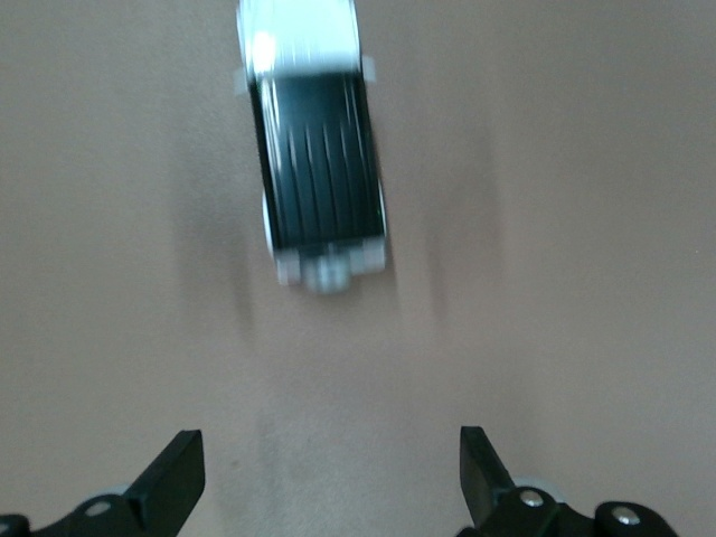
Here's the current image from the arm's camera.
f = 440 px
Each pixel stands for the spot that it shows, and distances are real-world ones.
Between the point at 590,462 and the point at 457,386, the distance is 8.5 centimeters.
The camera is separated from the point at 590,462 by 22.9 centimeters.
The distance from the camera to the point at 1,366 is 20.2 centimeters.
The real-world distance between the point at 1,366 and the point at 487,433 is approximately 23.8 centimeters.
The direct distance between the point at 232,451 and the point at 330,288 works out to 9.4 centimeters.
